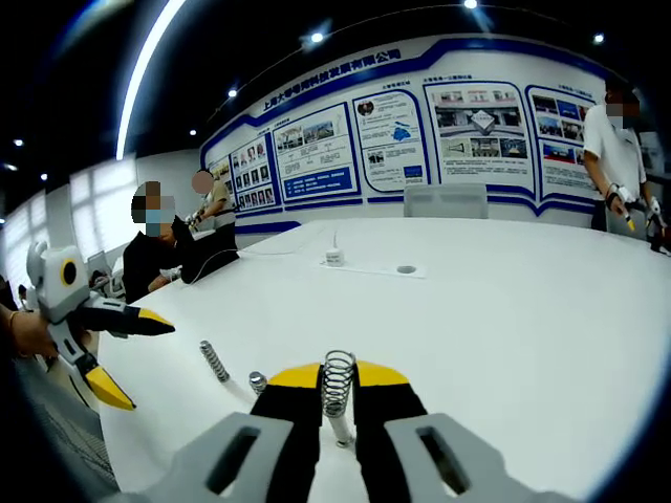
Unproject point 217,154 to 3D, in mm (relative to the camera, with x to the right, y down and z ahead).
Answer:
(-2338, -2004, 3418)

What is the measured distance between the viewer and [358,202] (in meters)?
2.39

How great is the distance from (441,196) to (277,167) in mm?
2468

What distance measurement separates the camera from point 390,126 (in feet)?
6.06

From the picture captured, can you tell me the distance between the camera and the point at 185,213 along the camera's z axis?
3720 millimetres

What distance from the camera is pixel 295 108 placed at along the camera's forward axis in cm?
227.9

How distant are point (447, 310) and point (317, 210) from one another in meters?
2.57

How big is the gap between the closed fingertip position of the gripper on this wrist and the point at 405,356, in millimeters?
134

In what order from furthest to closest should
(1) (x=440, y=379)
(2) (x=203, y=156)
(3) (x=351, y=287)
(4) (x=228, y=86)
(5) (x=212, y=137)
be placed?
1. (2) (x=203, y=156)
2. (5) (x=212, y=137)
3. (4) (x=228, y=86)
4. (3) (x=351, y=287)
5. (1) (x=440, y=379)

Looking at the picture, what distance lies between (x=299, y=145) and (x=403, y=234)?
2.31 metres

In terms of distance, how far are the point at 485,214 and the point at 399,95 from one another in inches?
62.99

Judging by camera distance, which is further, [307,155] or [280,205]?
[280,205]

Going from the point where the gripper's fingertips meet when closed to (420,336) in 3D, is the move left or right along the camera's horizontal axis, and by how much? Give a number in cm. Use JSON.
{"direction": "right", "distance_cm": 9.9}

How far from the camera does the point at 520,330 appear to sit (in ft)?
0.68

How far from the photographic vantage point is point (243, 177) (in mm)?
3236

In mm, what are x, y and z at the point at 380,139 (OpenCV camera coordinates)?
(408, -1199, 1964)

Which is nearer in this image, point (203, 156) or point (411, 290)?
point (411, 290)

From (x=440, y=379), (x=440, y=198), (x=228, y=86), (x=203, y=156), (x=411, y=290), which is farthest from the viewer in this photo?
(x=203, y=156)

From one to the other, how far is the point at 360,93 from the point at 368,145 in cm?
60.7

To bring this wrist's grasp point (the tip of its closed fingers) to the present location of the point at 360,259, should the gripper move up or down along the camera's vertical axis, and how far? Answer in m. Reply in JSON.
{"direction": "up", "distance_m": 0.061}

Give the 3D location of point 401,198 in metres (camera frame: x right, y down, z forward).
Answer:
(0.622, -0.611, 2.114)

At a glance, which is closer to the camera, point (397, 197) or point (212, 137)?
point (397, 197)

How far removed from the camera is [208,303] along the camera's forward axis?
0.42 metres

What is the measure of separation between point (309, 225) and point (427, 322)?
3.105 ft

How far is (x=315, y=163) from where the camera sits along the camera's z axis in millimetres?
2465

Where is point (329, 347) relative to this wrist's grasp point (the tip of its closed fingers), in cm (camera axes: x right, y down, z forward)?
(-1.6, 5.1, 13.9)

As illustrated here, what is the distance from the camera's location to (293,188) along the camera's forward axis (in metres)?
2.79
